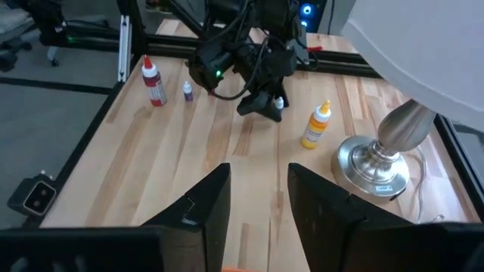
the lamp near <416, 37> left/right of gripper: right
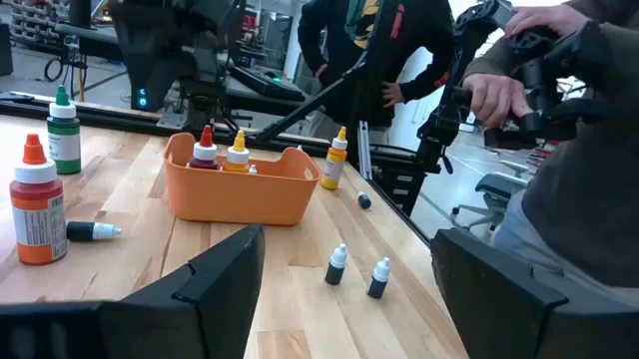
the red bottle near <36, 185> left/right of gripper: left
